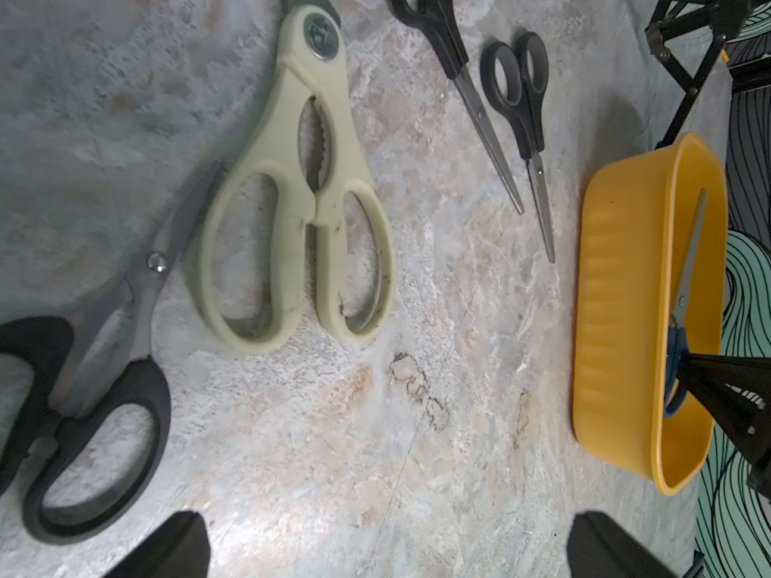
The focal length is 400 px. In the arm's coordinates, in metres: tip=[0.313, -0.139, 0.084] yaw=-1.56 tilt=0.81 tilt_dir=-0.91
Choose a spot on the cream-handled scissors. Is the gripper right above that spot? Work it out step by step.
Cream-handled scissors: at (309, 52)
Going straight down, the gripper lands at: (259, 443)
Error right in the image ≈ 0.013 m
Error up in the image ≈ 0.138 m
Image right, in the arm's axes = (cos(yaw), sin(yaw)) = (cos(-1.56), sin(-1.56)) = (0.011, -1.000)
Image up, in the arm's axes = (-sin(yaw), cos(yaw)) = (1.000, 0.011)
Move = error right × image right + error up × image up = 0.013 × (0.011, -1.000) + 0.138 × (1.000, 0.011) = (0.138, -0.011) m
Target = tip + move = (0.313, -0.139) + (0.138, -0.011) = (0.451, -0.150) m
Length of the move = √(0.138² + (-0.011)²) = 0.138 m
Lined up (within 0.02 m)? 0.138 ≥ 0.02, so no
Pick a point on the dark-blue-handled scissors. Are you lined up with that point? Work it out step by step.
Dark-blue-handled scissors: at (428, 17)
Going straight down, the gripper lands at: (259, 443)
Error right in the image ≈ 0.079 m
Error up in the image ≈ 0.178 m
Image right, in the arm's axes = (cos(yaw), sin(yaw)) = (cos(-1.56), sin(-1.56)) = (0.011, -1.000)
Image up, in the arm's axes = (-sin(yaw), cos(yaw)) = (1.000, 0.011)
Move = error right × image right + error up × image up = 0.079 × (0.011, -1.000) + 0.178 × (1.000, 0.011) = (0.179, -0.077) m
Target = tip + move = (0.313, -0.139) + (0.179, -0.077) = (0.492, -0.216) m
Length of the move = √(0.179² + (-0.077)²) = 0.195 m
Lined up (within 0.02 m)? 0.195 ≥ 0.02, so no
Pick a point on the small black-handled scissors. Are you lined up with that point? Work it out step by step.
Small black-handled scissors: at (52, 341)
Going straight down, the gripper lands at: (259, 443)
Error right in the image ≈ -0.061 m
Error up in the image ≈ 0.042 m
Image right, in the arm's axes = (cos(yaw), sin(yaw)) = (cos(-1.56), sin(-1.56)) = (0.011, -1.000)
Image up, in the arm's axes = (-sin(yaw), cos(yaw)) = (1.000, 0.011)
Move = error right × image right + error up × image up = -0.061 × (0.011, -1.000) + 0.042 × (1.000, 0.011) = (0.041, 0.061) m
Target = tip + move = (0.313, -0.139) + (0.041, 0.061) = (0.354, -0.078) m
Length of the move = √(0.041² + 0.061²) = 0.073 m
Lined up (within 0.02 m)? 0.073 ≥ 0.02, so no
